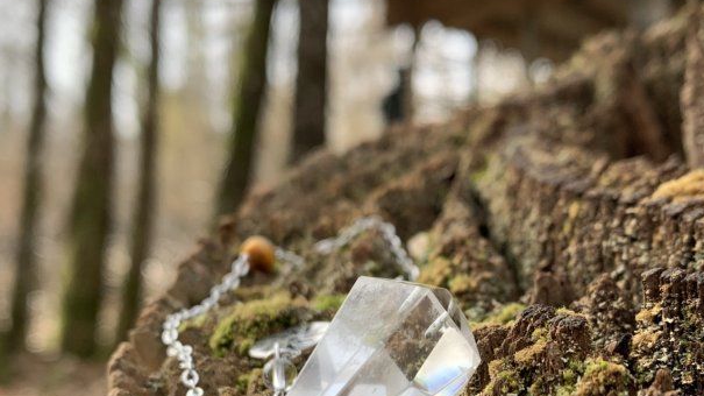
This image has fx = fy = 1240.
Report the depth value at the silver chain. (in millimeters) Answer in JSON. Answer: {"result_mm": 171}
